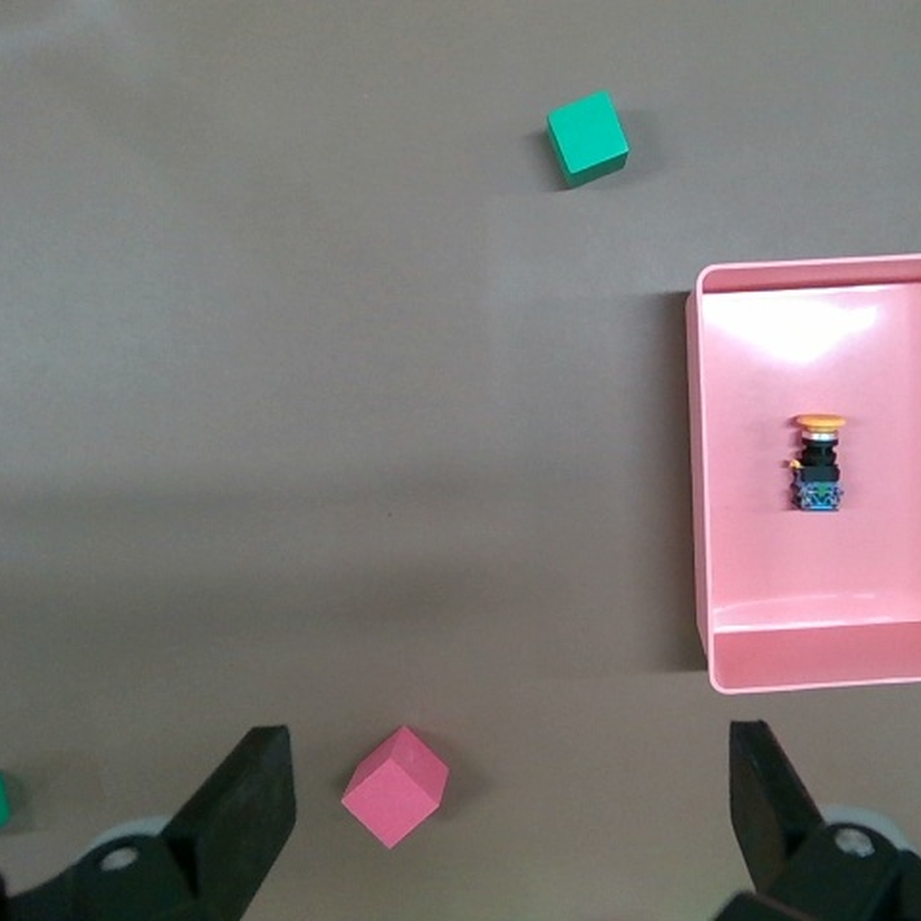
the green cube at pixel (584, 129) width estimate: 52 mm
